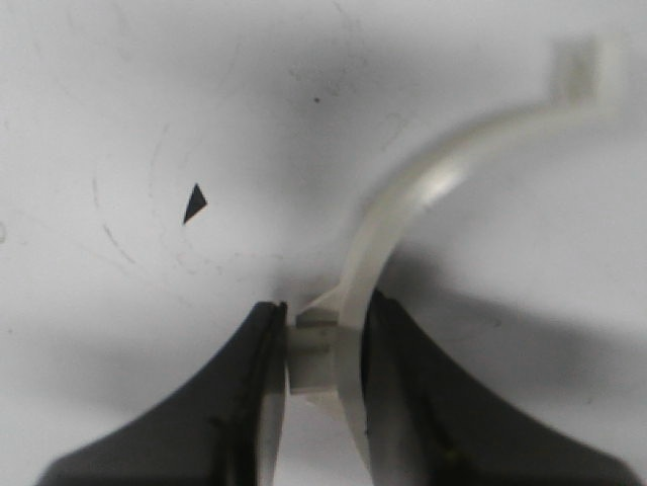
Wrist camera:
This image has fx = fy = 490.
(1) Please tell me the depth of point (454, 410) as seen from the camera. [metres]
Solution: 0.073 metres
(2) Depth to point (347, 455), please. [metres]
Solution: 0.139 metres
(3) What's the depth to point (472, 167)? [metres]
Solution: 0.124 metres
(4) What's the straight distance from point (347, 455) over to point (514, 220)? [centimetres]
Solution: 7.9 centimetres
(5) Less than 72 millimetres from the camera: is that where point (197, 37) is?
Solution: no
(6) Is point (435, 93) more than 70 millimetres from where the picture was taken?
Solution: yes
